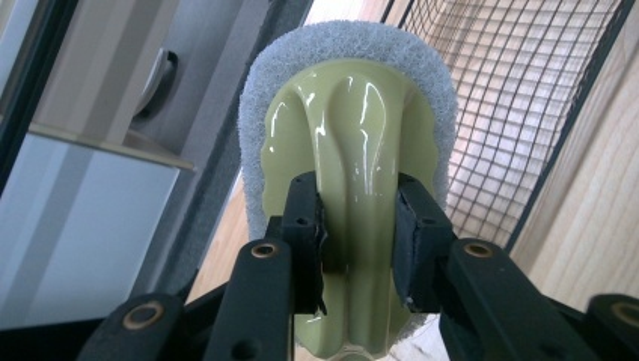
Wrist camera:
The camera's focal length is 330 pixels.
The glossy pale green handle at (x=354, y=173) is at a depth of 8.9 centimeters.
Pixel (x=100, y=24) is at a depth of 100.5 centimeters.
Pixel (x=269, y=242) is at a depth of 7.4 centimeters.
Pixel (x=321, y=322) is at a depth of 9.5 centimeters.
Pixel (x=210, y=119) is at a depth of 144.2 centimeters.
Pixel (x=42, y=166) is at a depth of 99.4 centimeters.
